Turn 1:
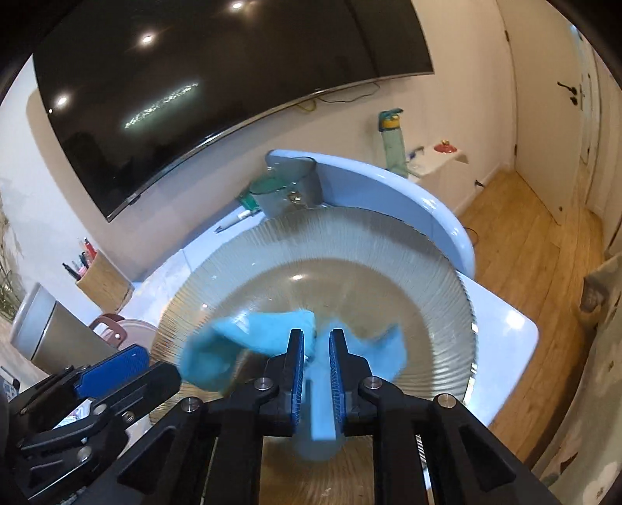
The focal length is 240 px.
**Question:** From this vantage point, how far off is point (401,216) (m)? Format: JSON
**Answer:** {"result_m": 0.26}

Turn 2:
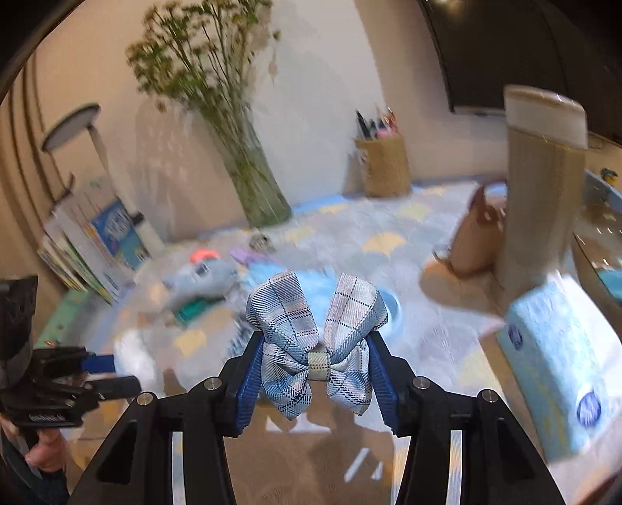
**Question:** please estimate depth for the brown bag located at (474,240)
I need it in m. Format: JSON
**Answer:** {"result_m": 0.20}

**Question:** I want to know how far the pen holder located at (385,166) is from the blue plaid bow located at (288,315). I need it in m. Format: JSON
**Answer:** {"result_m": 0.35}

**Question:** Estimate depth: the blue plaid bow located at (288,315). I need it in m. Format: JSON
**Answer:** {"result_m": 0.11}

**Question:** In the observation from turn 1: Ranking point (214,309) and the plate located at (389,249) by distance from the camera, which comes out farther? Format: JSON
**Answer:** {"result": "point (214,309)"}

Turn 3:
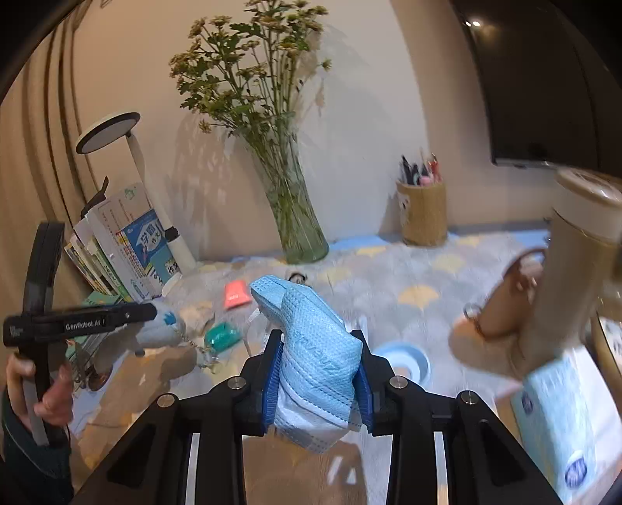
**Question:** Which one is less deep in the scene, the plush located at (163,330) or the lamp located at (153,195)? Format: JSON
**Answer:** {"result": "plush"}

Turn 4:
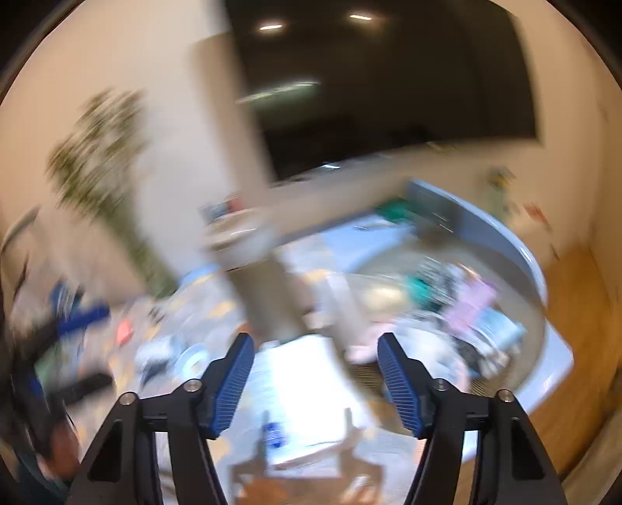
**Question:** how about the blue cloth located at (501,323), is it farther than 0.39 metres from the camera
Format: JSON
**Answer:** {"result": false}

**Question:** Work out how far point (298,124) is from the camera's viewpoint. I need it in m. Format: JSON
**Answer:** {"result_m": 0.39}

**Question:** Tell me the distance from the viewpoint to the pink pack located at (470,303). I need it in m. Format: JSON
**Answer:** {"result_m": 0.25}

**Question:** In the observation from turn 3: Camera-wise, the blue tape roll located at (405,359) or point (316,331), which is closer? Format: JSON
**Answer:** {"result": "point (316,331)"}

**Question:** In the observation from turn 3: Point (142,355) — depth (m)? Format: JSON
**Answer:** {"result_m": 0.35}

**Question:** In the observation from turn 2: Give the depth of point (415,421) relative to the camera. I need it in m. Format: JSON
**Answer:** {"result_m": 0.06}

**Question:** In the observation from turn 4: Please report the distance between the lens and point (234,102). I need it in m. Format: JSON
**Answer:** {"result_m": 0.41}

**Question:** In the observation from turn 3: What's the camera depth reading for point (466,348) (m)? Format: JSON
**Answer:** {"result_m": 0.22}

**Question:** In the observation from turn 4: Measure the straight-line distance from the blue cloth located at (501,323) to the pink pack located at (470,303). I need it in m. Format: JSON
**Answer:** {"result_m": 0.05}

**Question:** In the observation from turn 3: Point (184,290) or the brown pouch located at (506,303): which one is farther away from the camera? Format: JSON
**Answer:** {"result": "point (184,290)"}

